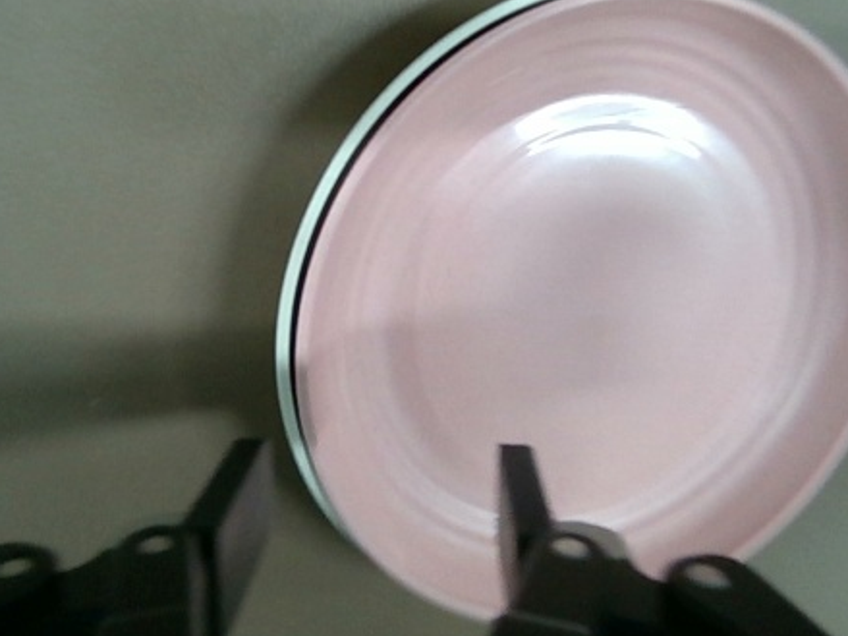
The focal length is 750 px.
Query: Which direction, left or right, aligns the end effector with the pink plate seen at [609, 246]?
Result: Right
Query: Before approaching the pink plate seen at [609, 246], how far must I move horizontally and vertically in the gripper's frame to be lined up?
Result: Right: 66 millimetres / up: 49 millimetres
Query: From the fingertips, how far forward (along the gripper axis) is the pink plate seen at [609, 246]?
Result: 73 millimetres
